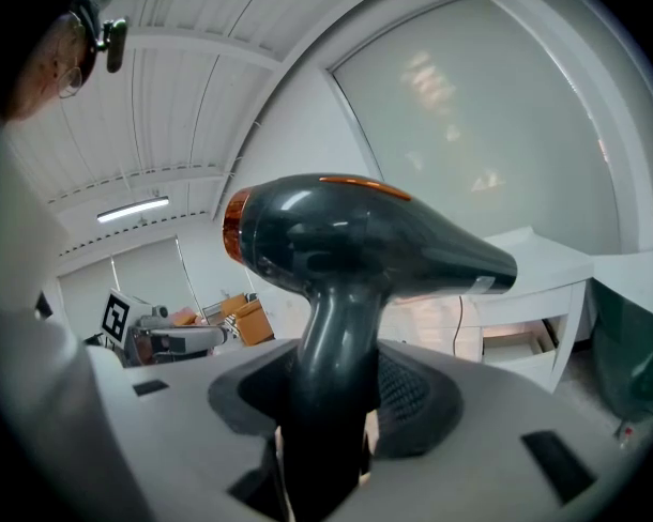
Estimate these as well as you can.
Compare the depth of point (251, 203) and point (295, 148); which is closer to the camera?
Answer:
point (251, 203)
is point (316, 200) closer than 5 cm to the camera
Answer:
no
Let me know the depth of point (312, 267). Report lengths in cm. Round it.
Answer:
9 cm
